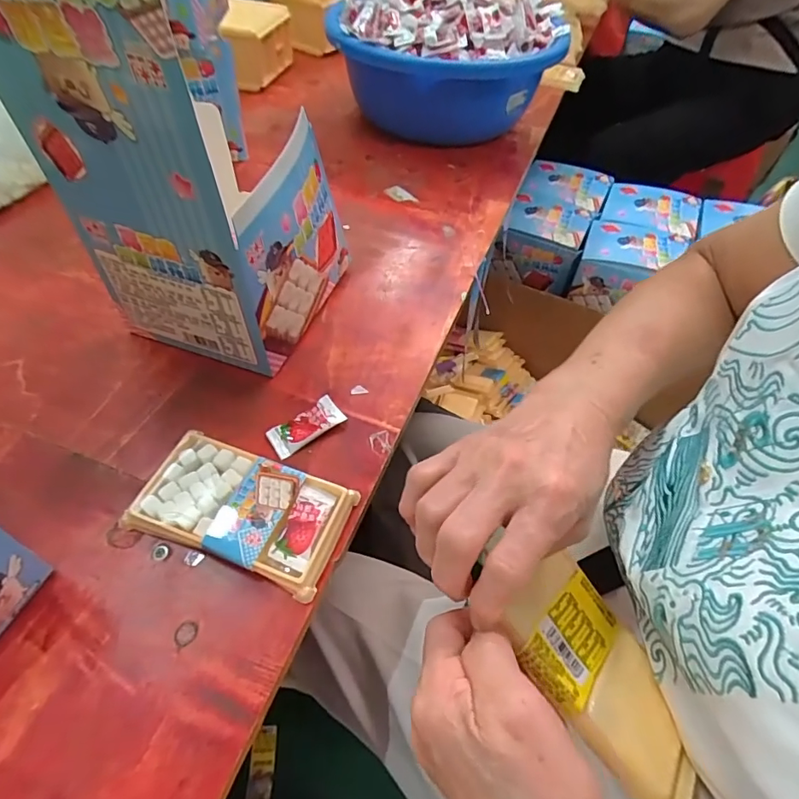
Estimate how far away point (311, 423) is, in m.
0.37
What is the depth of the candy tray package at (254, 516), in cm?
32.7
